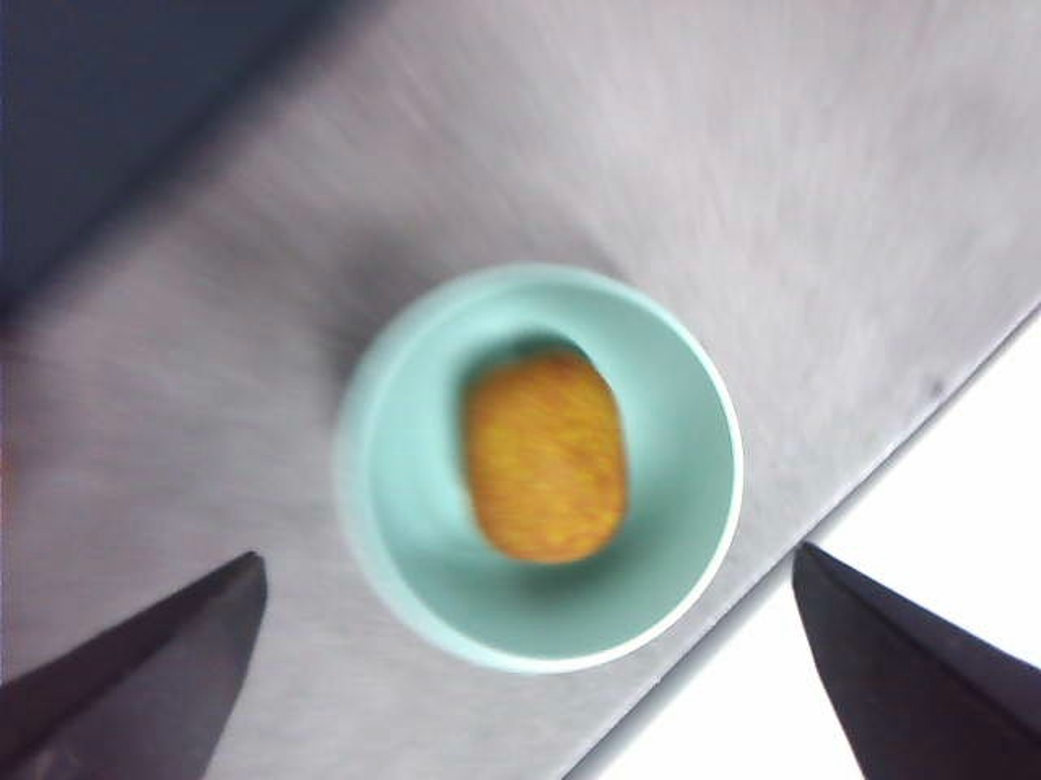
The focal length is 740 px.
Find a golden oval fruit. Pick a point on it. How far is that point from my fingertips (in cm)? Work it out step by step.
Where the fingertips would meet: pixel (539, 568), depth ~ 12.3 cm
Golden oval fruit: pixel (545, 455), depth ~ 22.9 cm
Ahead = object depth - fingertip depth = 22.9 - 12.3 = 10.6 cm
Right of the fingertips ~ 0.3 cm
Down from the fingertips ~ -0.9 cm
Straight-line distance = sqrt(ahead**2 + right**2 + down**2) = sqrt(10.6**2 + 0.3**2 + (-0.9)**2) = 10.6 cm
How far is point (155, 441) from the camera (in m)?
0.263
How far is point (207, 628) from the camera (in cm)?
10.3
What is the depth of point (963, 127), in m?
0.276
